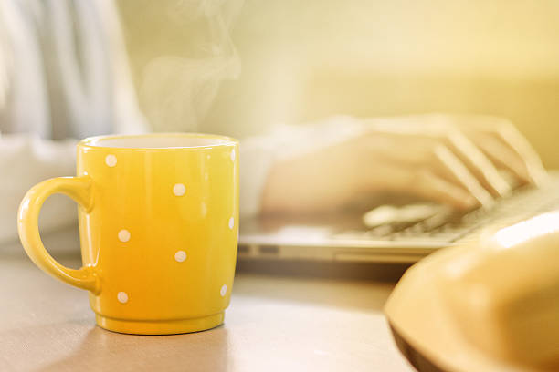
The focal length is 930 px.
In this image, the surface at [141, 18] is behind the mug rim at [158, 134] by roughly 19.2 cm.
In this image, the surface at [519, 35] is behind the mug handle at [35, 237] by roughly 31.2 cm.
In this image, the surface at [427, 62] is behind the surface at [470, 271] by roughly 39.3 cm.
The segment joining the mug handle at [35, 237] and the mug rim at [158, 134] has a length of 10.1 cm.
